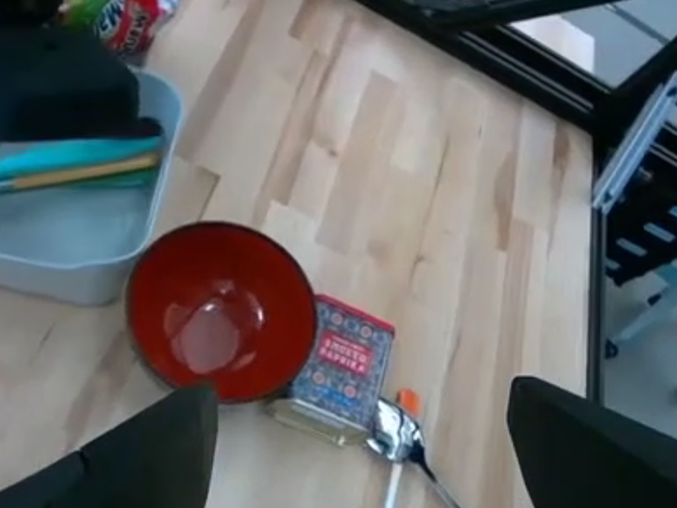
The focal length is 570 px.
Suppose the teal-handled utensil at (82, 157) is rotated so it points at the small orange scrap at (409, 402). Does it then point left or right in the camera's view?
(1) left
(2) right
Answer: 2
Would moving the small orange scrap at (409, 402) leftward in the camera view bring it horizontally closer to the teal-handled utensil at (82, 157)?
(1) no
(2) yes
Answer: 2
In a selfie-style mirrored version of this photo, is the grey tray at (100, 245) on the left side?
(1) no
(2) yes
Answer: 1
